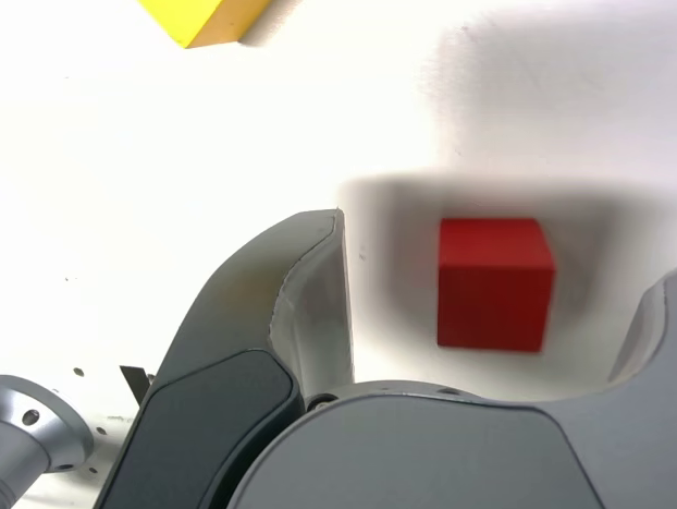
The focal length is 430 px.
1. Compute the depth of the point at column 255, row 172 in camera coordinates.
Approximately 19.7cm.
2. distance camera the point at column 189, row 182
Estimated at 20.7cm.
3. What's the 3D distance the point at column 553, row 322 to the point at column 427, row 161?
Just about 9.9cm.
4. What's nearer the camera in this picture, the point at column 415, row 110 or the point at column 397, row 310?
The point at column 415, row 110 is nearer.
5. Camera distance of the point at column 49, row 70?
19.5cm or so.
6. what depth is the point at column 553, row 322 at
Close to 20.0cm.
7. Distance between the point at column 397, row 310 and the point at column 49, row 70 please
roughly 20.1cm
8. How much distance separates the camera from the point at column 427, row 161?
Its depth is about 17.6cm.
